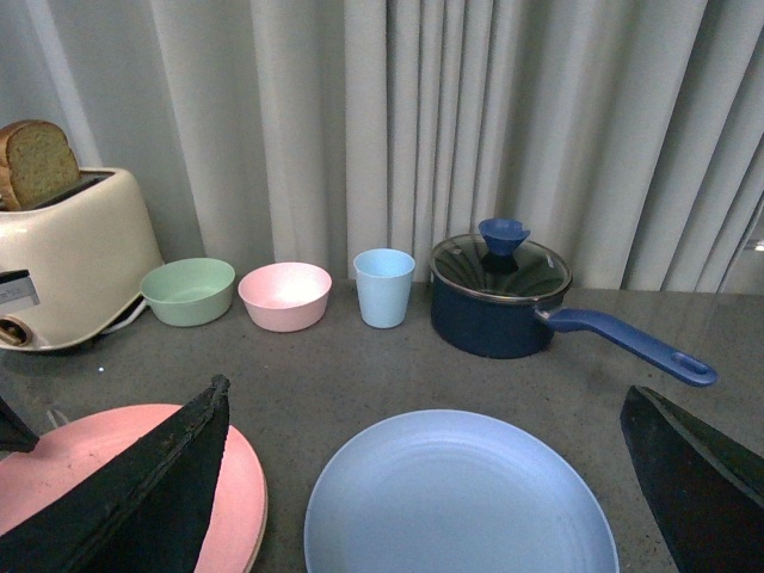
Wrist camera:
### Which direction and how far sideways to align the fingertips with the pink plate at (69,453)?
0.271 m to the left

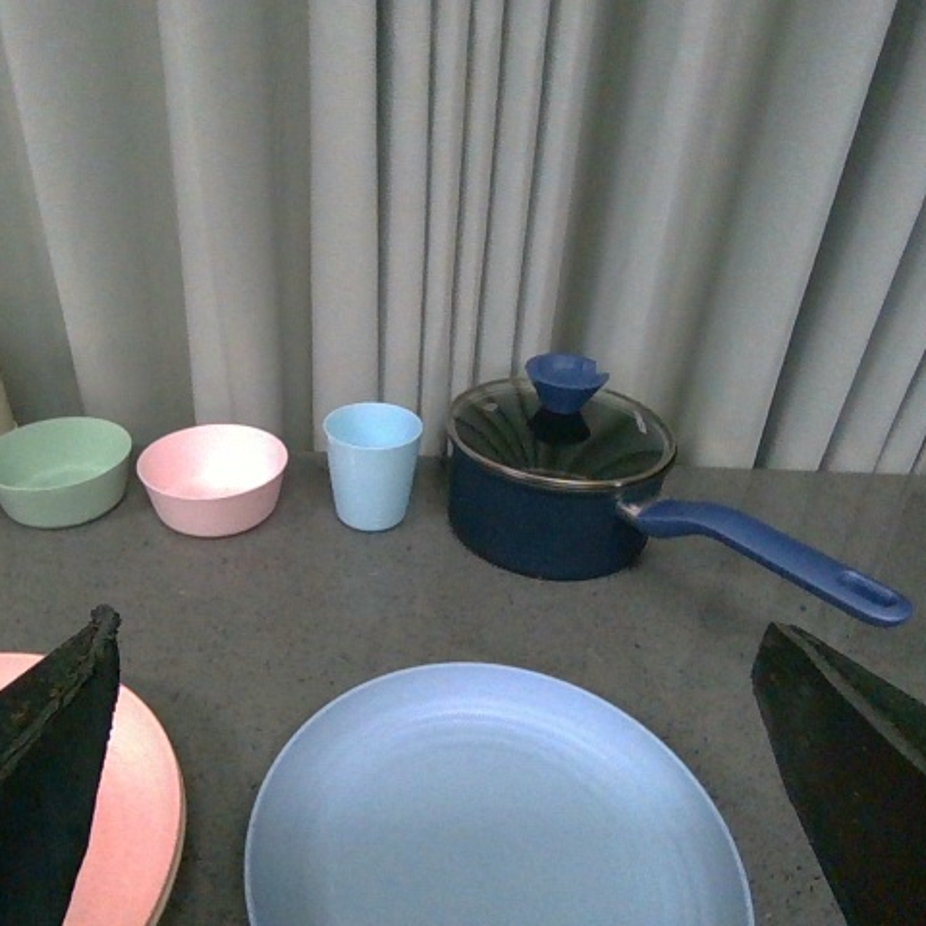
### Which direction and how far sideways to align the fingertips with the light blue plate at (458,791)?
0.038 m to the right

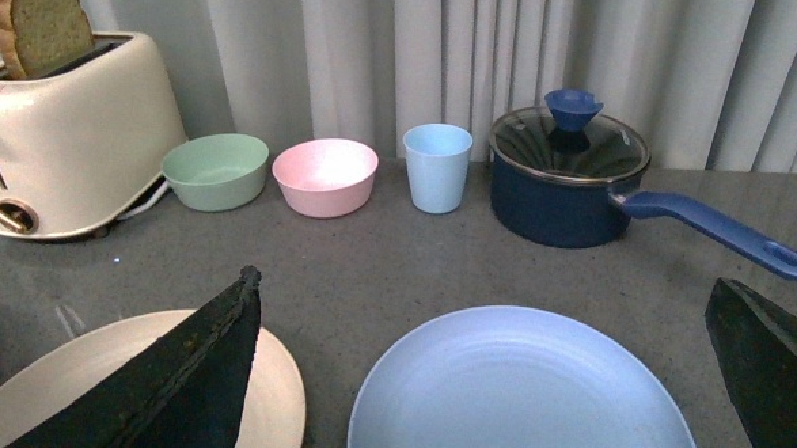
### Which direction and how far sideways to align the fingertips with the light blue plate at (493,397)?
0.034 m to the right

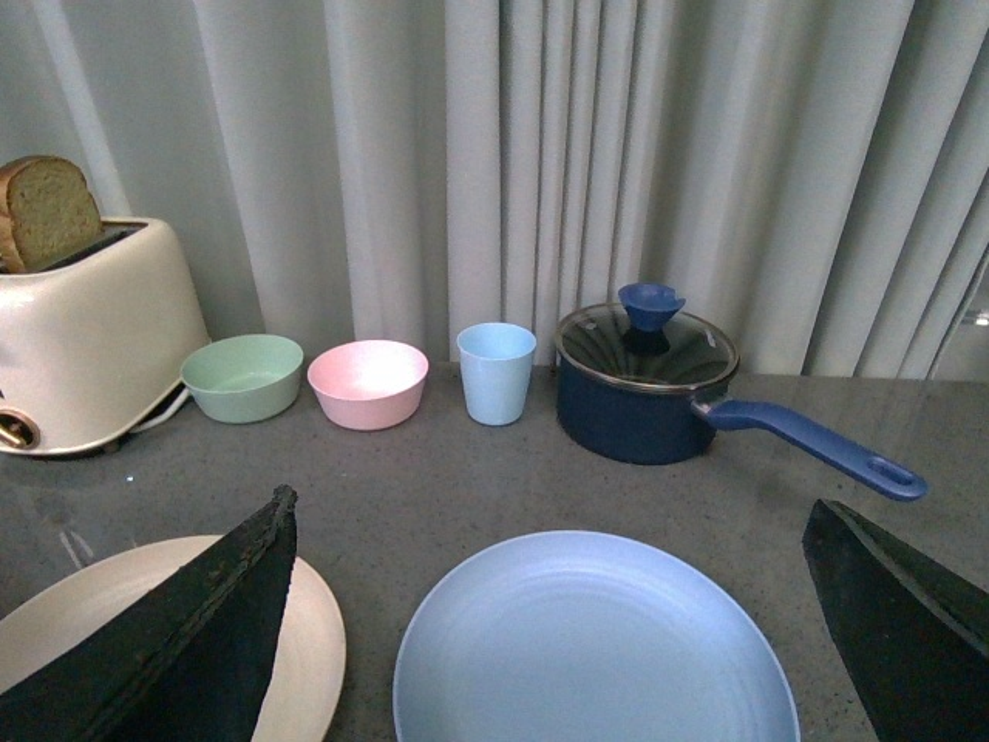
### Which direction and how far sideways to align the fingertips with the pot handle at (863,464)?
0.242 m to the right

